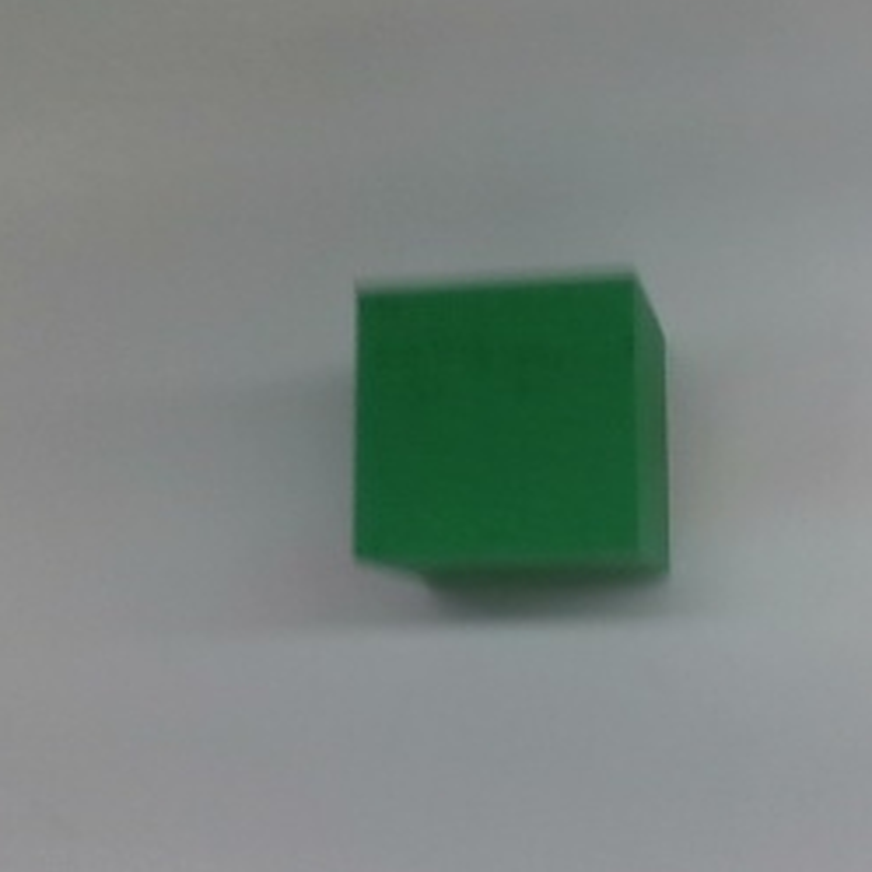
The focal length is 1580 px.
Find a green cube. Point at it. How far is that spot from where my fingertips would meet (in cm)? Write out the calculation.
Where the fingertips would meet: at (624, 856), depth ≈ 11.9 cm
Green cube: at (506, 365), depth ≈ 26.1 cm
Ahead = object depth − fingertip depth = 26.1 − 11.9 = 14.2 cm
Right of the fingertips ≈ -1.1 cm
Down from the fingertips ≈ -4.2 cm
Total distance = √(ahead² + right² + down²) = √(14.2² + (-1.1)² + (-4.2)²) = 14.8 cm
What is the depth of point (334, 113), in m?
0.335
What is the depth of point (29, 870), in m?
0.317
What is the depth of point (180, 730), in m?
0.317
